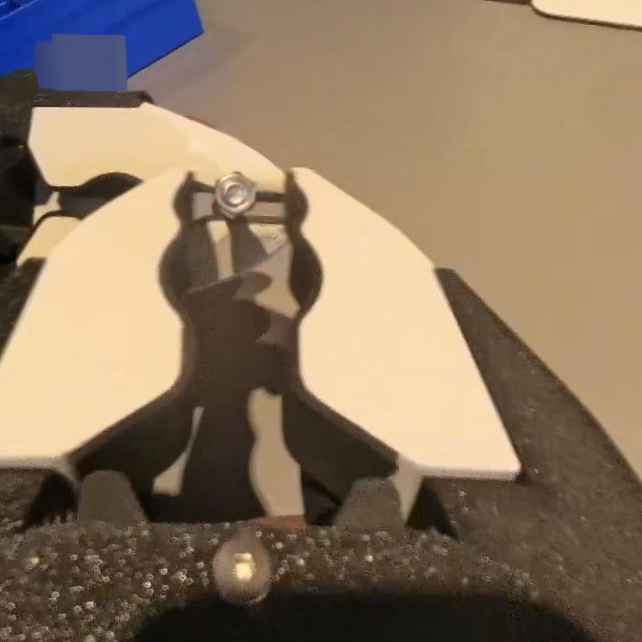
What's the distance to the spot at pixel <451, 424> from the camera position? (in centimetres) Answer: It's roughly 7.4 centimetres from the lens.
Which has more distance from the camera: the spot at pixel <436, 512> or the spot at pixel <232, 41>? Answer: My answer is the spot at pixel <232, 41>.
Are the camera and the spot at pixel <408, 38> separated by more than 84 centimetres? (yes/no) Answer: No.
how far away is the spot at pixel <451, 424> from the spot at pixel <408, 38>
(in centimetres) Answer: Somewhere around 37.0 centimetres.
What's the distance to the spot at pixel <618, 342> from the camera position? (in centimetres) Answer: About 20.8 centimetres from the camera.
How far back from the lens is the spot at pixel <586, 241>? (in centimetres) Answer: 23.3 centimetres from the camera.
